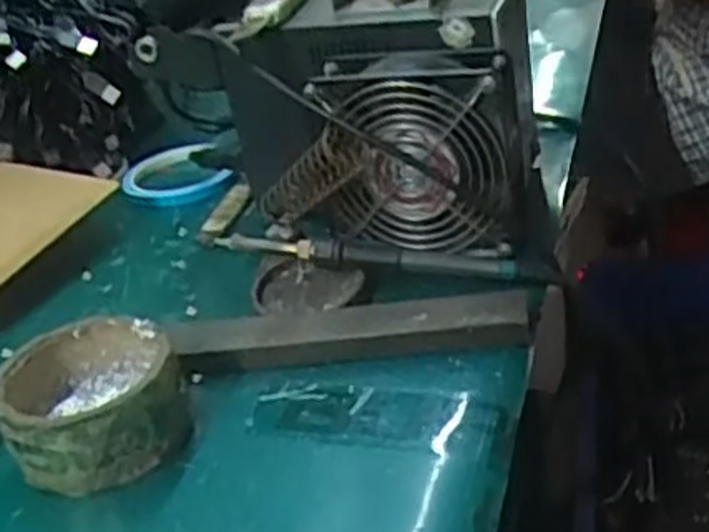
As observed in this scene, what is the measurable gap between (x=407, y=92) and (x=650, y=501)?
50.8 centimetres

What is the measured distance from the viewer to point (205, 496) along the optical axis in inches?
17.71

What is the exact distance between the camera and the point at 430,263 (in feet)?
1.832

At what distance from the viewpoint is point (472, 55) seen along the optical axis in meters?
0.548

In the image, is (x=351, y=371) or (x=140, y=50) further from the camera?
(x=140, y=50)

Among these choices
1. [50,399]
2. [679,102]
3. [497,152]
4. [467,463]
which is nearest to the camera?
[467,463]

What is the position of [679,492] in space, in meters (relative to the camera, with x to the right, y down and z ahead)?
(0.300, 0.209, 0.867)

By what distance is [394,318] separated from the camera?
521 mm

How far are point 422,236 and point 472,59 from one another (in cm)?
11.0

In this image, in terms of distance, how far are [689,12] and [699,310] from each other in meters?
0.324

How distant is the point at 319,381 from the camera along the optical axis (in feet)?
1.665

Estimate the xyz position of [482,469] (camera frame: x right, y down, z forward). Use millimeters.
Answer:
(59, 93, 435)

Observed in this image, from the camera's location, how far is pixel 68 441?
443mm

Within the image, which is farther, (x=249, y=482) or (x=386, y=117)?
(x=386, y=117)

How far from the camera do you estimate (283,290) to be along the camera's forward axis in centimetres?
58.0

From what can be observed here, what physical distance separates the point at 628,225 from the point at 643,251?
5.2cm

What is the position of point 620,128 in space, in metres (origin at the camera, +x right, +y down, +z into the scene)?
(0.290, -0.150, 1.029)

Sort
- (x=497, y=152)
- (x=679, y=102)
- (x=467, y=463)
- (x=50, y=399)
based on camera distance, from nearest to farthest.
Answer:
(x=467, y=463), (x=50, y=399), (x=497, y=152), (x=679, y=102)

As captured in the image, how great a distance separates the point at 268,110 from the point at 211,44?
0.053m

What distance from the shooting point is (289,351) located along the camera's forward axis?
1.692 ft

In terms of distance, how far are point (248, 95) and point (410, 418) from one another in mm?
230

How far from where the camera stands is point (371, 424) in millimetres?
476

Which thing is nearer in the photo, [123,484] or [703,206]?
[123,484]
